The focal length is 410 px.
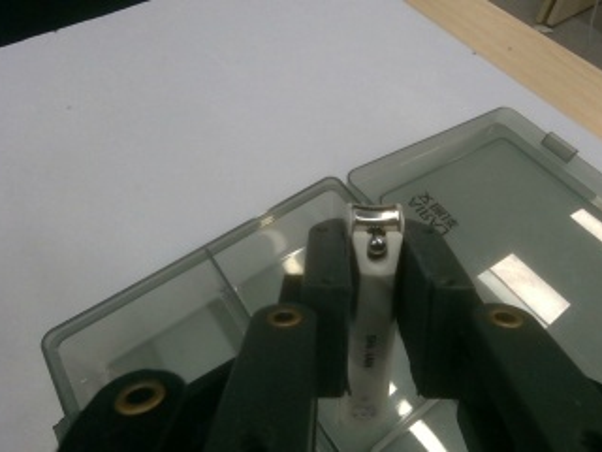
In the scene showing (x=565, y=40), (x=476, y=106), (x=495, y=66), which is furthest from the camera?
(x=565, y=40)

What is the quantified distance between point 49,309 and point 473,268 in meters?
0.20

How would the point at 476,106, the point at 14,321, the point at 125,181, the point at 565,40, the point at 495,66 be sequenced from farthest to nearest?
the point at 565,40
the point at 495,66
the point at 476,106
the point at 125,181
the point at 14,321

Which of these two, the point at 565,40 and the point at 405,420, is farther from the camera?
the point at 565,40

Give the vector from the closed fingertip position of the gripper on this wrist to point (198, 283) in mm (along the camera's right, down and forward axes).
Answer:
(-61, 18, 67)

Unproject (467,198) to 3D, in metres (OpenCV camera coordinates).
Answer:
(0.090, -0.015, 0.214)

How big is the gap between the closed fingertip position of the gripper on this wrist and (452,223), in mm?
114

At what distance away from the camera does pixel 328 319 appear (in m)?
0.07

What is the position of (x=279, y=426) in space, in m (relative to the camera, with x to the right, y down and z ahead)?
(-0.002, 0.023, 0.048)

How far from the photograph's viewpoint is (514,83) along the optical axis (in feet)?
0.90

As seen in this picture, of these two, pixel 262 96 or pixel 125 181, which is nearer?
pixel 125 181

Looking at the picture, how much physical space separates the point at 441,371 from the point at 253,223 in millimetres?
114

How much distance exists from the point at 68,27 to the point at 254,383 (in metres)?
0.36

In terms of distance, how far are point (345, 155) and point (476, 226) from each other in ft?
0.29

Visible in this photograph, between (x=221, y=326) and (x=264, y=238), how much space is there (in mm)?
46

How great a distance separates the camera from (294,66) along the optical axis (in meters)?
0.29

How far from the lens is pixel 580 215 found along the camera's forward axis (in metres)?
0.21

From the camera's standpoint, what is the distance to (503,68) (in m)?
0.31

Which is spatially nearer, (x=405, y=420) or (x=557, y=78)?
(x=405, y=420)

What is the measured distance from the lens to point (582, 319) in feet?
0.60

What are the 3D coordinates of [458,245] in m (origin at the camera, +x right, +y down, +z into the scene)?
(0.080, 0.010, 0.202)

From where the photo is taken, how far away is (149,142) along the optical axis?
255mm

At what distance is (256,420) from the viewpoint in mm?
48

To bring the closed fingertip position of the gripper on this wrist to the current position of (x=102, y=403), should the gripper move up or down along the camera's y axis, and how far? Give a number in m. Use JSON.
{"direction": "down", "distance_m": 0.017}

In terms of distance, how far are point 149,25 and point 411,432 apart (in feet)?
1.06

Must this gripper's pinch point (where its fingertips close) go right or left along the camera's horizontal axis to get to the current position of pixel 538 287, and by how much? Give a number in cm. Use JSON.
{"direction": "right", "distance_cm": 9.9}

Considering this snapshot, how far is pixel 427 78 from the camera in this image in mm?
281
